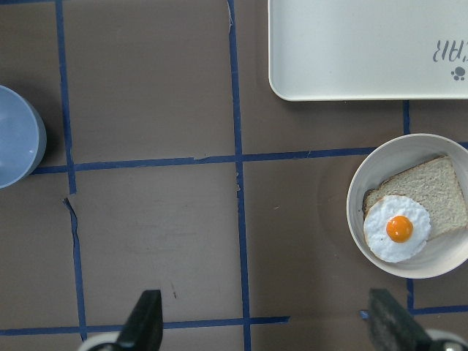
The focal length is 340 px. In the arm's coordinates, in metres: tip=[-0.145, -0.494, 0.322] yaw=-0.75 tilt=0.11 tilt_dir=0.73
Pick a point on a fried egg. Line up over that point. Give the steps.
Fried egg: at (397, 222)
Going straight down, the gripper lands at: (244, 215)
Offset right in the picture ≈ 0.204 m
Offset up in the picture ≈ -0.011 m
Picture right, in the arm's axes = (cos(yaw), sin(yaw)) = (cos(-0.75), sin(-0.75)) = (0.732, -0.682)
Picture up, in the arm's axes = (-sin(yaw), cos(yaw)) = (0.682, 0.732)
Move = offset right × picture right + offset up × picture up = 0.204 × (0.732, -0.682) + (-0.011) × (0.682, 0.732) = (0.142, -0.147) m
Target = tip + move = (-0.145, -0.494) + (0.142, -0.147) = (-0.003, -0.641) m
Length of the move = √(0.142² + (-0.147)²) = 0.204 m
Lined up already (within 0.02 m)? 0.204 ≥ 0.02, so no
